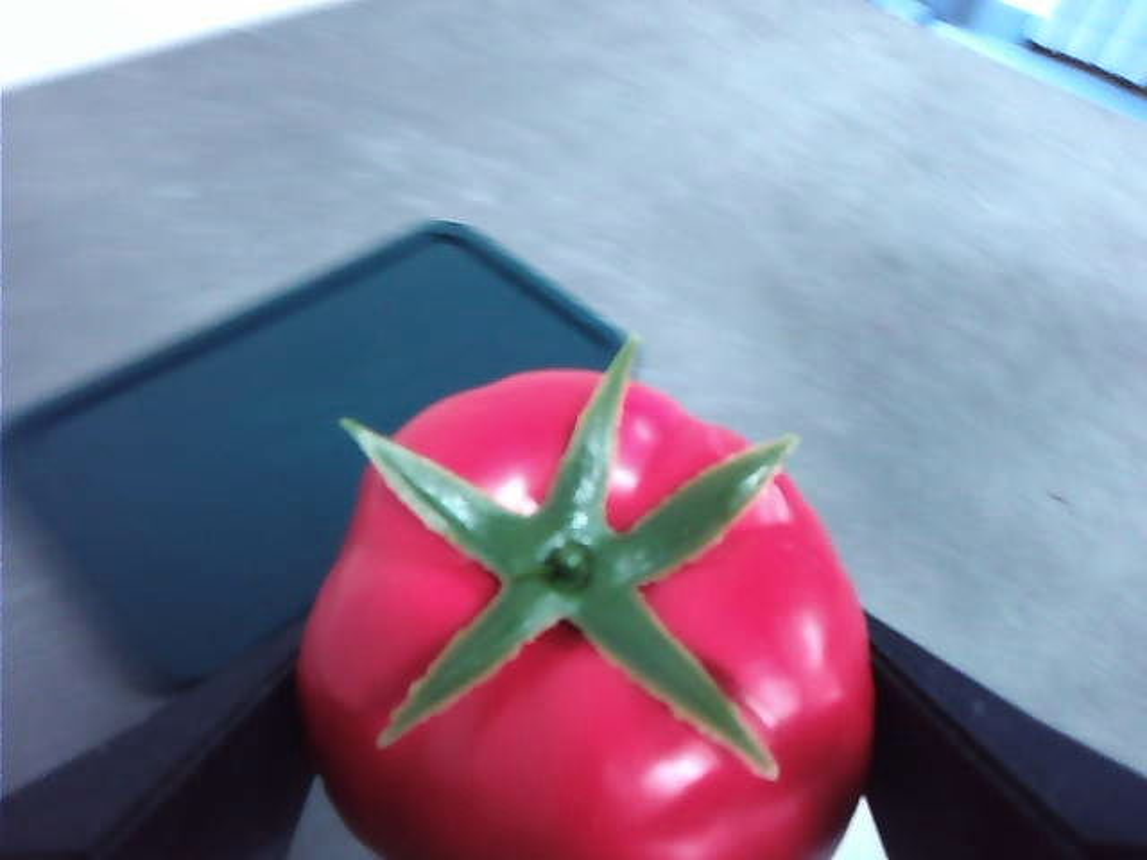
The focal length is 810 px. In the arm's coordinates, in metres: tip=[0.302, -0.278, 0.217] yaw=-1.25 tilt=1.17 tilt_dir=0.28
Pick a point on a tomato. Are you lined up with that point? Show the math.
Tomato: at (583, 627)
Spot straight below the gripper: (593, 626)
Error right in the picture ~ -0.003 m
Error up in the picture ~ -0.016 m
Picture right, in the arm's axes = (cos(yaw), sin(yaw)) = (cos(-1.25), sin(-1.25)) = (0.315, -0.949)
Picture up, in the arm's axes = (-sin(yaw), cos(yaw)) = (0.949, 0.315)
Move = error right * picture right + error up * picture up = -0.003 * (0.315, -0.949) + (-0.016) * (0.949, 0.315) = (-0.016, -0.002) m
New position = tip + move = (0.302, -0.278) + (-0.016, -0.002) = (0.286, -0.280) m
Distance to move = sqrt((-0.016)**2 + (-0.002)**2) = 0.016 m
Lined up (within 0.02 m)? 0.016 < 0.02, so yes
